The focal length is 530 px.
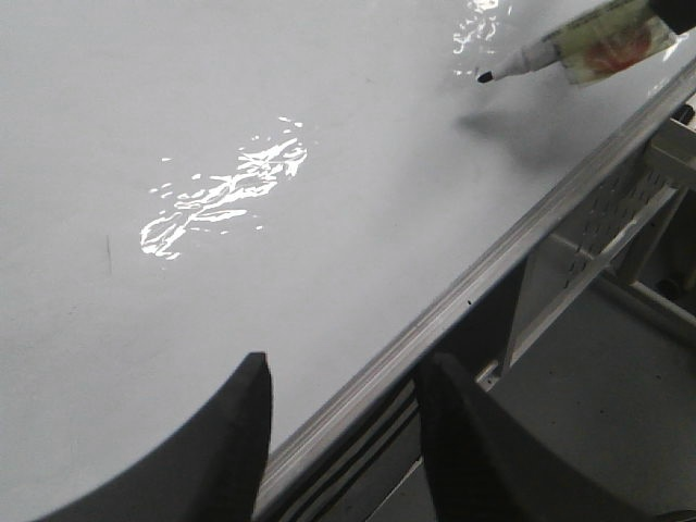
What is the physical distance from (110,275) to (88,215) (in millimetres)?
27

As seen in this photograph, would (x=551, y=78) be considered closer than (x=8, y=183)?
No

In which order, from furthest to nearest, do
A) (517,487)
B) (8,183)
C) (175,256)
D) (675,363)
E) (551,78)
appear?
(675,363), (551,78), (175,256), (8,183), (517,487)

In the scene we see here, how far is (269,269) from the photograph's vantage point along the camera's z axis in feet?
0.862

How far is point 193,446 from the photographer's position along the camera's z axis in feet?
0.249

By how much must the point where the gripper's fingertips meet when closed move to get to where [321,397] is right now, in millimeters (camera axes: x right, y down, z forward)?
(-14, 49, 164)

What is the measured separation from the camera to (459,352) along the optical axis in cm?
56.4

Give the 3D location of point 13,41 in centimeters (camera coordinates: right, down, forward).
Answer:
(-13.1, -7.7, 21.1)

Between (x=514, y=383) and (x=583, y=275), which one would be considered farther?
(x=514, y=383)

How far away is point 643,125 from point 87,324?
0.360 m

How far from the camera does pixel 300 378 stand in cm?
27.4

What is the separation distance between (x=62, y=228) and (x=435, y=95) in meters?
0.199

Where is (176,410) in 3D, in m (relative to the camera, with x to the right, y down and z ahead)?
(-0.078, 0.078, 0.246)

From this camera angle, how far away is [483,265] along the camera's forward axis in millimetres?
318

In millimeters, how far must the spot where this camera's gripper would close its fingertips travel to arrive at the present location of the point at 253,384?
28

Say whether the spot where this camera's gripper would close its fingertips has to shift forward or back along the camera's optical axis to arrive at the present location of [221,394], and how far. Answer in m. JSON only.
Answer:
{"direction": "back", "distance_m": 0.026}

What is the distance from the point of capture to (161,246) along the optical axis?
24.0 centimetres

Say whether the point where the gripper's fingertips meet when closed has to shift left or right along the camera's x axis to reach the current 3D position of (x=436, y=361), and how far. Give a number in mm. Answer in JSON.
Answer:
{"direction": "right", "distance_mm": 18}

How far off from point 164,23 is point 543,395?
1.072m

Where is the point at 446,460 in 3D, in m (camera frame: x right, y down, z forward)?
(0.017, 0.039, 0.095)

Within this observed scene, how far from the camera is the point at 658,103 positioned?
0.376m

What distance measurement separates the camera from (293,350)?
0.888 ft

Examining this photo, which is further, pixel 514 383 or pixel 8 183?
pixel 514 383

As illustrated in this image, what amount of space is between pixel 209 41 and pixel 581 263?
604 millimetres

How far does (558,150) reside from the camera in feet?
1.120

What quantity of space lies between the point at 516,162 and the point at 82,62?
237 millimetres

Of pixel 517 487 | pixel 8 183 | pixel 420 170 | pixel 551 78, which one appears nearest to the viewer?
pixel 517 487
